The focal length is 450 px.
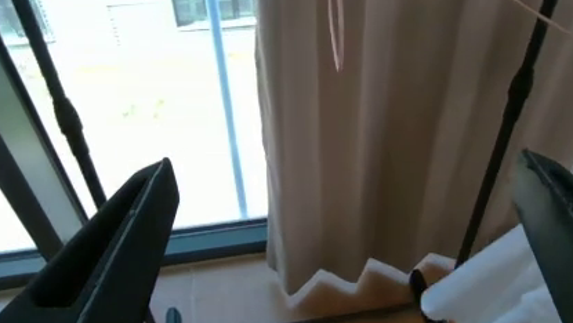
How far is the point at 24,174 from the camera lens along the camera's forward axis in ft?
3.80

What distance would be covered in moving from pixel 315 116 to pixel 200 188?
597mm

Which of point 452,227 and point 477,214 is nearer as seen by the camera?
point 477,214

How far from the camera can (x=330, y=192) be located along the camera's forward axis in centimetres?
122.8

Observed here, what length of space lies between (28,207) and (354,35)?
94.9cm

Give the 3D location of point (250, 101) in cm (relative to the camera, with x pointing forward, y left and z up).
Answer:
(131.2, 10.0, 16.9)

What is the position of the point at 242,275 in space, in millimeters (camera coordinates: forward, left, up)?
(1549, 151, -397)

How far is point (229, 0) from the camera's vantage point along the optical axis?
113.0cm

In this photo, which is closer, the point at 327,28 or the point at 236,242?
the point at 327,28

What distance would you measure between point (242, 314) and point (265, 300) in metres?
0.09

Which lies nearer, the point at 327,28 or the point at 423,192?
the point at 327,28

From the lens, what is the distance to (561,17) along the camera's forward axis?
96.9 centimetres

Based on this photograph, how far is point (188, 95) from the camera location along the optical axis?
1.27 m

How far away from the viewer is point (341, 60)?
95.9 centimetres

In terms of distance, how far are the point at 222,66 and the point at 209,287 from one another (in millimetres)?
742

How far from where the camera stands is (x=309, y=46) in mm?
936

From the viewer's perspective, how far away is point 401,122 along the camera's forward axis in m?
1.12

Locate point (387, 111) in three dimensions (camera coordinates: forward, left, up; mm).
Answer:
(1093, -247, 121)

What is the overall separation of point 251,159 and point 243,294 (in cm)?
45.5

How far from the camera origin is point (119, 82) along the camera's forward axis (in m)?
1.23

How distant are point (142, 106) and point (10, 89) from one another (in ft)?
1.02
